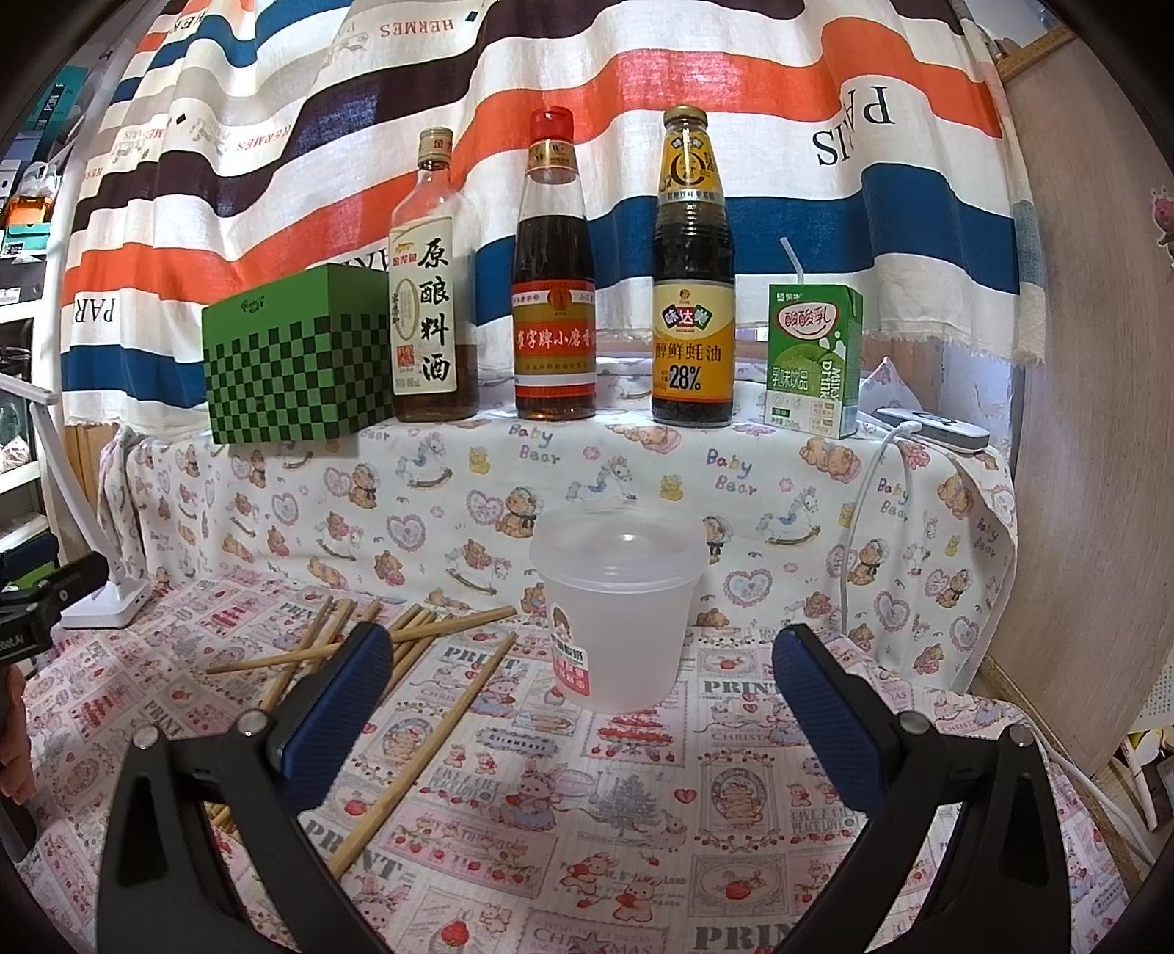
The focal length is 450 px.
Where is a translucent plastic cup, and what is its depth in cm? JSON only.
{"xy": [617, 624], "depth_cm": 21.2}
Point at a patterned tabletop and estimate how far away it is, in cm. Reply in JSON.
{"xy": [624, 830], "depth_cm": 15.9}
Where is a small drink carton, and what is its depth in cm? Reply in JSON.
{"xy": [811, 360], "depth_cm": 27.6}
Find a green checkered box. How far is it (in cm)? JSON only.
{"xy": [294, 360], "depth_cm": 27.8}
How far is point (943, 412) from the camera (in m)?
0.32
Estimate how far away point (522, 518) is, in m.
0.32
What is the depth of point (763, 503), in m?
0.28
